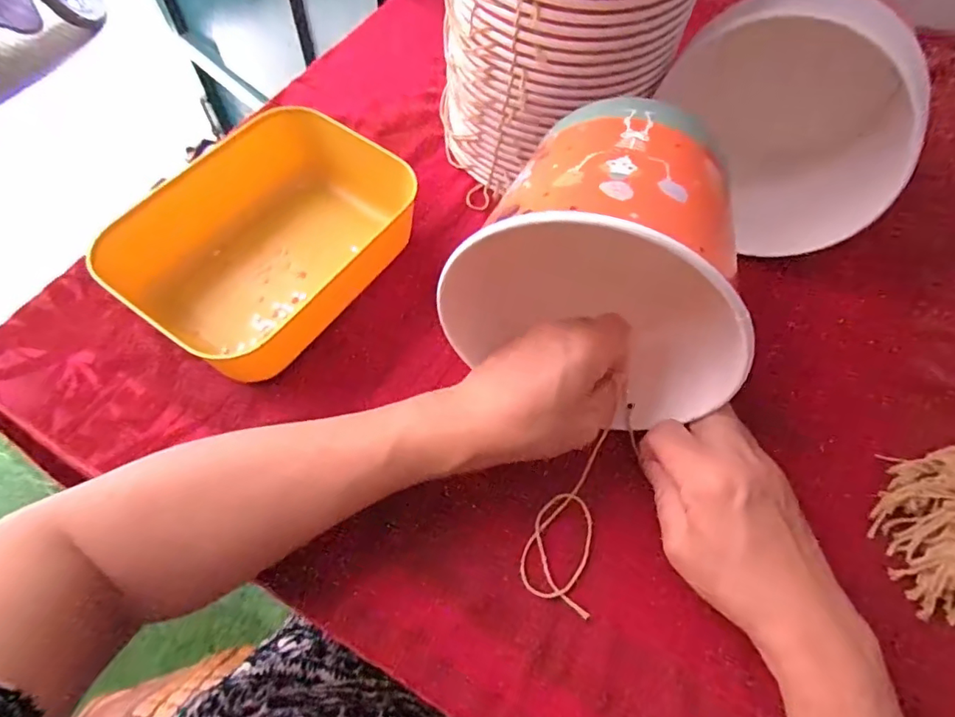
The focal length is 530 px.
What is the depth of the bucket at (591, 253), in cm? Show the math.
Edges: (616, 97), (616, 429)
Real size ≈ 19.6 cm
Size in pixels = 429 − 97 = 332 px
Distance from the camera = focal length × real size ÷ size in pixels = 530 × 19.6 ÷ 332 = 31.3 cm
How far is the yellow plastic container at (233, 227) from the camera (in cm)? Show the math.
Edges: (360, 134), (164, 336)
Real size ≈ 19.6 cm
Size in pixels = √((360 − 164)² + (336 − 134)²) = 281 px
Distance from the camera = focal length × real size ÷ size in pixels = 530 × 19.6 ÷ 281 = 37.0 cm
